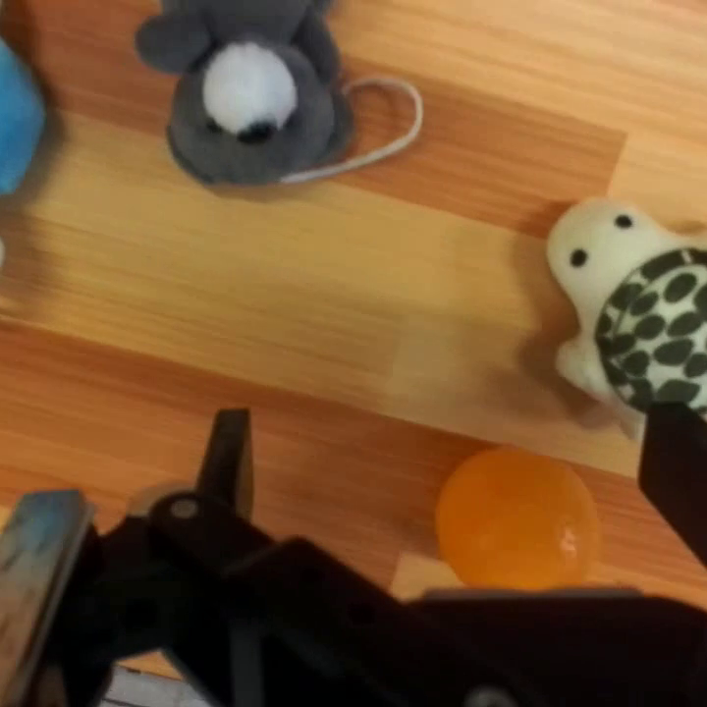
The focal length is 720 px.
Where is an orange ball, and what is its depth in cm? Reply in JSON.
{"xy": [515, 514], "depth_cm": 19.8}
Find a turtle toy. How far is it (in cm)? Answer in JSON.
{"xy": [698, 305], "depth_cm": 17.1}
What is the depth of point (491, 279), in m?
0.204
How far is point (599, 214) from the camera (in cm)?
17.9
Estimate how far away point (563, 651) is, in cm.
8.6
